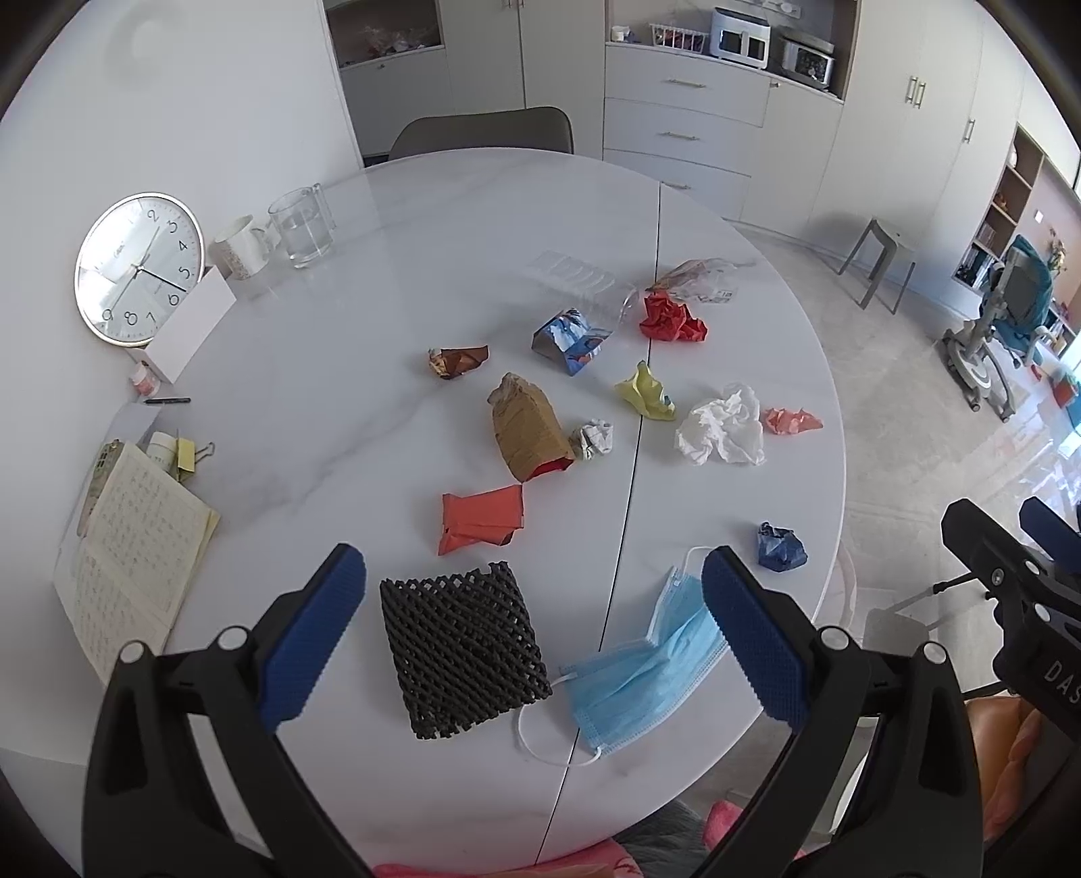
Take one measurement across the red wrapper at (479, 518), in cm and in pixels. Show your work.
Actual size ≈ 4.1 cm
Edges: (476, 493), (483, 543)
Apparent size = √((483 - 476)² + (543 - 493)²) = 50 px
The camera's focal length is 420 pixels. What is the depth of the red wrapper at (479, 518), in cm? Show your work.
Depth = focal length × actual size / apparent size = 420 × 4.1 / 50 = 34.4 cm
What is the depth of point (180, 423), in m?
0.430
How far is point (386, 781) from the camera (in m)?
0.235
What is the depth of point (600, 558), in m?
0.329
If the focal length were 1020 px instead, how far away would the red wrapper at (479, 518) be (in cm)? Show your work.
Depth = focal length × actual size / apparent size = 1020 × 4.1 / 50 = 83.6 cm
